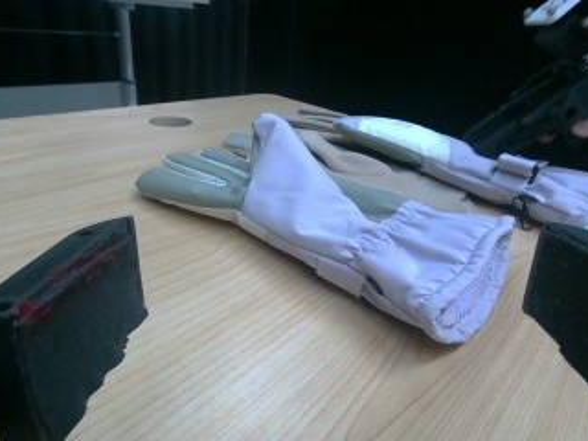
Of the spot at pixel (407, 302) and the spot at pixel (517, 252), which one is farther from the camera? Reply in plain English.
Between the spot at pixel (517, 252) and the spot at pixel (407, 302), the one lying at greater depth is the spot at pixel (517, 252).
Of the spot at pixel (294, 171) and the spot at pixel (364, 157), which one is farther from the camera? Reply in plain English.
Between the spot at pixel (364, 157) and the spot at pixel (294, 171), the one lying at greater depth is the spot at pixel (364, 157).
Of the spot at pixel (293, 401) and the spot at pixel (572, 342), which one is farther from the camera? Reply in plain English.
Between the spot at pixel (572, 342) and the spot at pixel (293, 401), the one lying at greater depth is the spot at pixel (293, 401).
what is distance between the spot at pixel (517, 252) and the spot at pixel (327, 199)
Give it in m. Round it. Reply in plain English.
The estimated distance from the spot at pixel (327, 199) to the spot at pixel (517, 252) is 0.15 meters.
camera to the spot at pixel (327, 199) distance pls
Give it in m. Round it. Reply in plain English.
In this image, the depth of the spot at pixel (327, 199) is roughly 0.23 meters.
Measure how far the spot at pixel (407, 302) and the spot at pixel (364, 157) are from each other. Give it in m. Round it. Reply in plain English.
The vector from the spot at pixel (407, 302) to the spot at pixel (364, 157) has a length of 0.22 meters.
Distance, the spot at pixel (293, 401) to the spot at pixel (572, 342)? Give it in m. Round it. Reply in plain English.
The distance from the spot at pixel (293, 401) to the spot at pixel (572, 342) is 0.10 meters.
